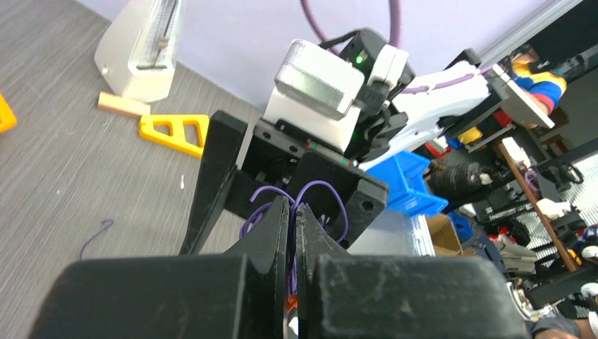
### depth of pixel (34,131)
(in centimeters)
40.2 centimeters.

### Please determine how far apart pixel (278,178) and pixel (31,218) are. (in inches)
12.8 inches.

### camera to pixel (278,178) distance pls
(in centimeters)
23.2 centimeters.

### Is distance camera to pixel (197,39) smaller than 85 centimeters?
Yes.

